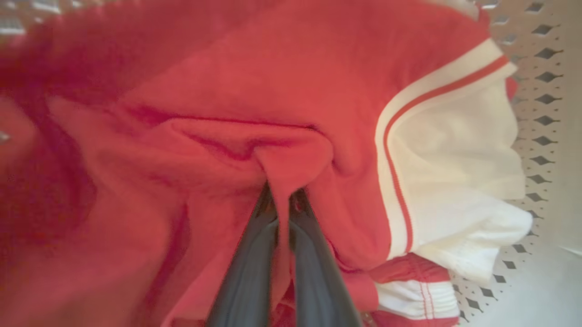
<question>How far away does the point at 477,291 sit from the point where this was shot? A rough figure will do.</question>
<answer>Estimated at 0.15 m.</answer>
